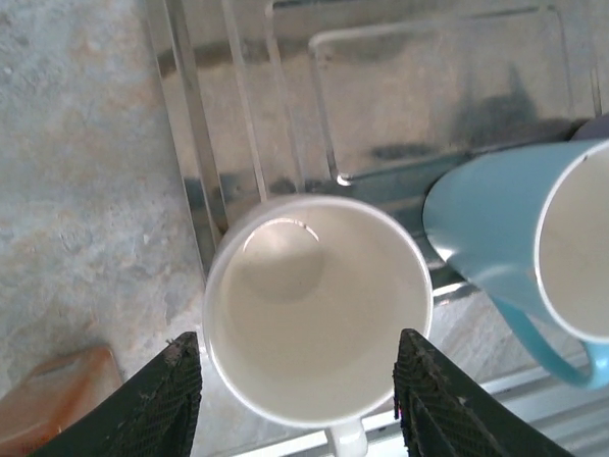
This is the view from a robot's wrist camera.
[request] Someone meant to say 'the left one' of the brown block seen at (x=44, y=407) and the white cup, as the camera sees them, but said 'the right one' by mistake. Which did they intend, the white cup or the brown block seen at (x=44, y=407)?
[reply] The brown block
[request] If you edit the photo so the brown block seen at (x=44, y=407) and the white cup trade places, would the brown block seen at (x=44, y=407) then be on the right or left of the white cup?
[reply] Right
